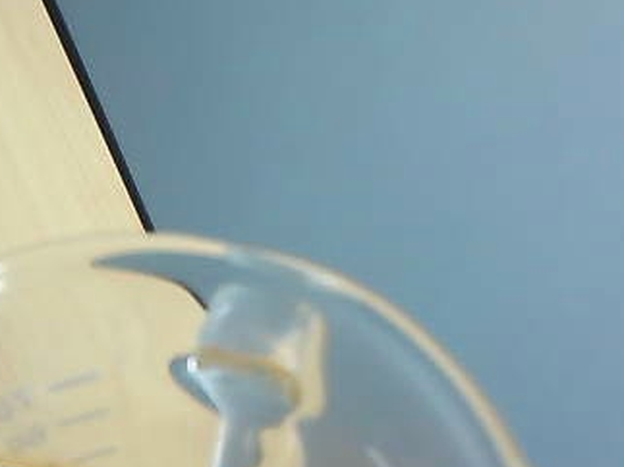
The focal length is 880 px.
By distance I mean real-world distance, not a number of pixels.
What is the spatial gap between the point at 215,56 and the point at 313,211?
0.35 meters

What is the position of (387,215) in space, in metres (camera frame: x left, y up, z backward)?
(-0.137, 0.034, -1.609)

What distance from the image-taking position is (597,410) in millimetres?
1577

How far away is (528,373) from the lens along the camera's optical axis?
1607 mm

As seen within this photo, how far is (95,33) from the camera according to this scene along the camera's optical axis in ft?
5.78

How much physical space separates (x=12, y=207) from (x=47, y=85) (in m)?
0.10

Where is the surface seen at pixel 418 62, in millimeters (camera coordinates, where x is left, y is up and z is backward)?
(-182, 293, -1501)

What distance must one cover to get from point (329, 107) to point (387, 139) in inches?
4.84

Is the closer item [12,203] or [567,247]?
[12,203]

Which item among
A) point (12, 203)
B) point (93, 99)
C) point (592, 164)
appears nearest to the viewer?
point (12, 203)

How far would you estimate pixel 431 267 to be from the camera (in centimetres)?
161.0

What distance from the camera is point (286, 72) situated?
5.265ft

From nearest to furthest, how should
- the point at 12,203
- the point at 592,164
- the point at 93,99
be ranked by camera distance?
the point at 12,203 → the point at 592,164 → the point at 93,99

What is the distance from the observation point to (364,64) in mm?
1540

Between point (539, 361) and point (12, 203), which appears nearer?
point (12, 203)

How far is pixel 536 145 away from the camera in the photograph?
1462 millimetres

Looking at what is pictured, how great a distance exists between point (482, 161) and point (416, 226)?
17.4 cm

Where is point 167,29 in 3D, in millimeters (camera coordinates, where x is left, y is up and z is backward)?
(284, 399, -1687)

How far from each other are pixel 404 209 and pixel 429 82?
0.23 m

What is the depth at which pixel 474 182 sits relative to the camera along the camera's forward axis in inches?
59.95

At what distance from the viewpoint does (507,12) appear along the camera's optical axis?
1419 millimetres

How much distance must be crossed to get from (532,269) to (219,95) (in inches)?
25.92

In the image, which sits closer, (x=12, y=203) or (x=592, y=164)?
(x=12, y=203)
